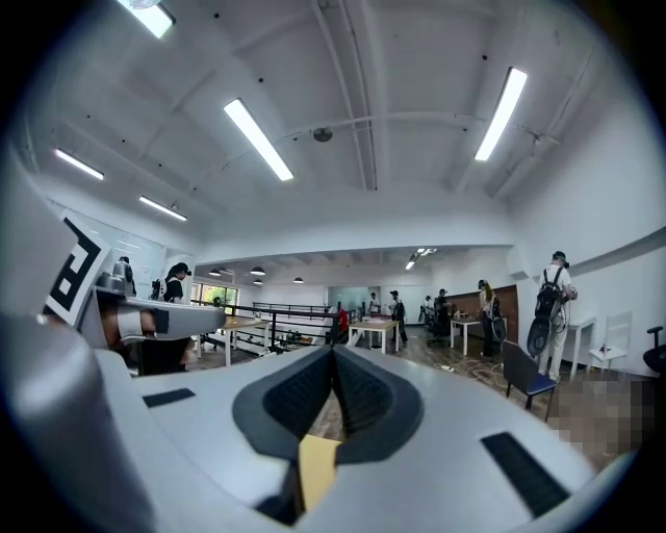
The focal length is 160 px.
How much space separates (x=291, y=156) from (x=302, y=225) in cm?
142.3

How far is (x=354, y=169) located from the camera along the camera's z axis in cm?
280.1

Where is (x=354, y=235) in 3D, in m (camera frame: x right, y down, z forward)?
(0.382, -0.609, 2.994)

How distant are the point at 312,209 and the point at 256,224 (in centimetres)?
158.9

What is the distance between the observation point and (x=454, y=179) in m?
2.459

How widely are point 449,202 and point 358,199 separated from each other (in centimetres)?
189.1

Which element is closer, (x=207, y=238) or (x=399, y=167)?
(x=399, y=167)

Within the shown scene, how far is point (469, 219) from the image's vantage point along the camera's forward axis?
2.449m

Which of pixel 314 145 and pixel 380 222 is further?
pixel 380 222

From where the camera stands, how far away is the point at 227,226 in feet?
13.445

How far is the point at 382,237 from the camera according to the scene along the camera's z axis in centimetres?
284.1

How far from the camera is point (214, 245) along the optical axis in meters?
4.105

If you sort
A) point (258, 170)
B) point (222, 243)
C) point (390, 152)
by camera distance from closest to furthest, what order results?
point (390, 152)
point (258, 170)
point (222, 243)

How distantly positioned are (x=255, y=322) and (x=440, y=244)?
12.191 ft

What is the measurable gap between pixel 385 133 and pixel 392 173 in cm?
100.2

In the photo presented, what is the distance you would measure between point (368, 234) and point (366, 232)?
60 mm

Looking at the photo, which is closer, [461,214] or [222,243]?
[461,214]

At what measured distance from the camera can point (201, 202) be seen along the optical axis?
3.491m

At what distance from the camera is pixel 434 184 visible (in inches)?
109.70

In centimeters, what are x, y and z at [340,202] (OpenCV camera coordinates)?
(13.3, -140.3, 325.0)

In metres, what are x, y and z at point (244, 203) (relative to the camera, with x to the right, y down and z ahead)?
(-2.618, -1.840, 3.983)

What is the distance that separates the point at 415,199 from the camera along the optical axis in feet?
9.307

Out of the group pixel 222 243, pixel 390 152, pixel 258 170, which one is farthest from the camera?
pixel 222 243
